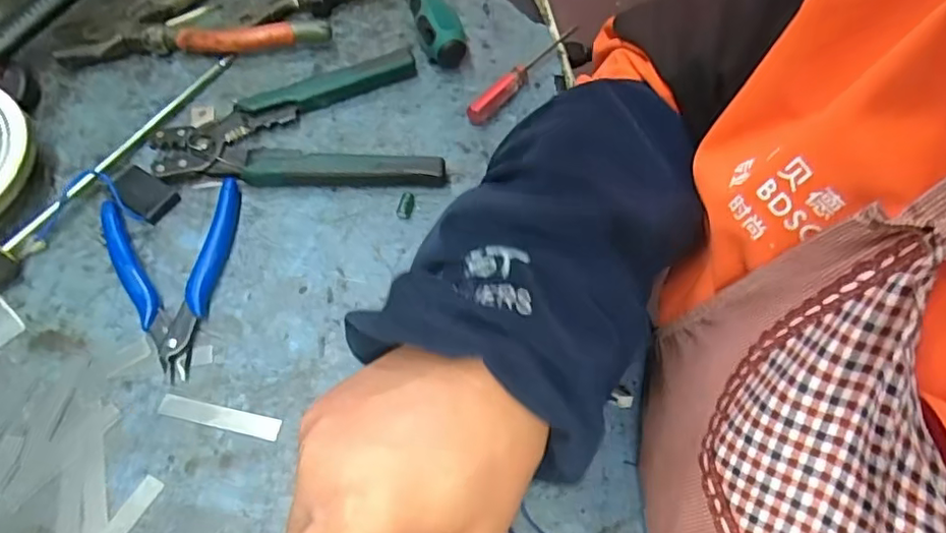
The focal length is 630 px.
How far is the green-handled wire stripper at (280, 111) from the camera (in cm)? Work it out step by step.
Opposite edges: (149, 145), (415, 68)
Actual span ≈ 18.6 cm
Span in the image = √((415 − 149)² + (145 − 68)²) = 277 px
Distance = focal length × actual span / span in the image = 630 × 18.6 / 277 = 42.3 cm
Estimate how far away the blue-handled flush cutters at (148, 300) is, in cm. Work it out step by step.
Opposite edges: (234, 178), (171, 382)
Actual span ≈ 12.4 cm
Span in the image = √((234 − 171)² + (382 − 178)²) = 214 px
Distance = focal length × actual span / span in the image = 630 × 12.4 / 214 = 36.5 cm
